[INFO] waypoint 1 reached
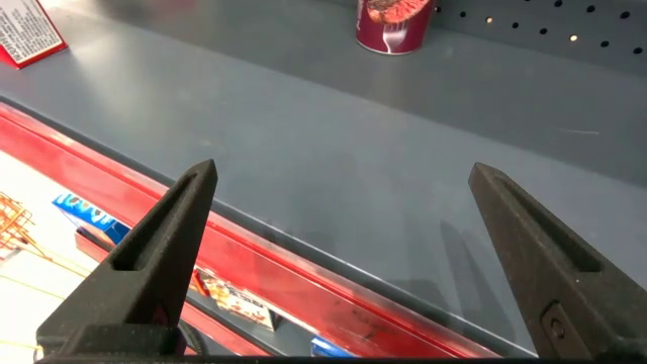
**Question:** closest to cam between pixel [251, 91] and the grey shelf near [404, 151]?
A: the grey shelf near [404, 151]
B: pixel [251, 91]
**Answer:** A

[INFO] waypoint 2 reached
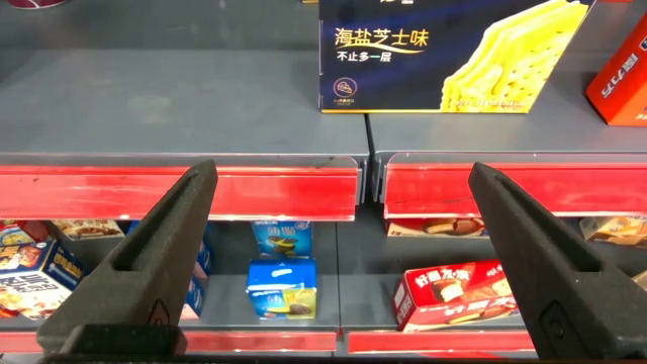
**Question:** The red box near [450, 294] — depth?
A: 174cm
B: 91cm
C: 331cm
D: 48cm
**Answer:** D

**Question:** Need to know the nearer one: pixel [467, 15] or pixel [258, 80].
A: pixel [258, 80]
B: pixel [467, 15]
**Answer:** B

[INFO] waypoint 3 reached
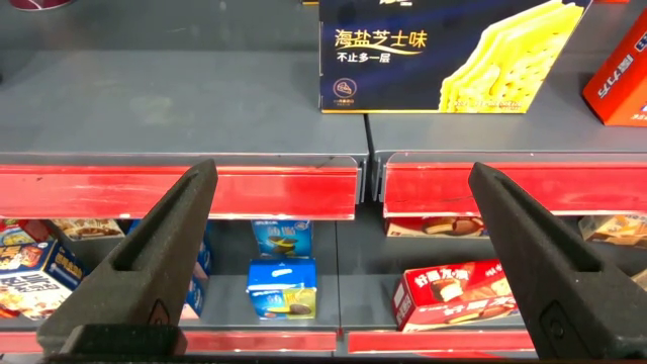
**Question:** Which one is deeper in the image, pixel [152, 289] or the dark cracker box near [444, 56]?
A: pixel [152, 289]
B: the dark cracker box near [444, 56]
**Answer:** B

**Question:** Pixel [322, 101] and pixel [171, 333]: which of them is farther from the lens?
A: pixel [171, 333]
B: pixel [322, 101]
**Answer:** B

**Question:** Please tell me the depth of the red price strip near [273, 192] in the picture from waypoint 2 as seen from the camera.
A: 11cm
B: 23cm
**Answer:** B

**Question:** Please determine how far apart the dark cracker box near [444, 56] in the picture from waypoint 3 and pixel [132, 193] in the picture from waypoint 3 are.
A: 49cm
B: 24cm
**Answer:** B

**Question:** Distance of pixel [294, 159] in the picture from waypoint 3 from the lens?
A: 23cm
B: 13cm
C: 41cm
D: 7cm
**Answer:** A

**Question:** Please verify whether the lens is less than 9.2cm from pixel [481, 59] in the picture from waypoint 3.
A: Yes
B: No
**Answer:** B

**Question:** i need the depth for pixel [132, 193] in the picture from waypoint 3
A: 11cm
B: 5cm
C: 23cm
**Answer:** C

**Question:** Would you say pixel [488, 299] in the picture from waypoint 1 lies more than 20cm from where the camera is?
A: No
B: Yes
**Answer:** A

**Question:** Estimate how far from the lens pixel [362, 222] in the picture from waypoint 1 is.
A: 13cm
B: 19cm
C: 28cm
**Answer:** B

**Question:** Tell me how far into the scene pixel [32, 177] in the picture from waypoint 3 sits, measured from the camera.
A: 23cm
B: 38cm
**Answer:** A

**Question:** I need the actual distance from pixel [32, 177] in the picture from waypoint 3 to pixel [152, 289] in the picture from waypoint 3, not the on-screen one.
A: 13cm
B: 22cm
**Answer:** B

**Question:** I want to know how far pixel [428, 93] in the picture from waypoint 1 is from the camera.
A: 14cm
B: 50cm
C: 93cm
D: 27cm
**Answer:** D

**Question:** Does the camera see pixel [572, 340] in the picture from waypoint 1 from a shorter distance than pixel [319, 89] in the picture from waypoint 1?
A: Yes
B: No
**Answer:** A

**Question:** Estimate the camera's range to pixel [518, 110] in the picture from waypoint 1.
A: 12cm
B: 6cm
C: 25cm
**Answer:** C

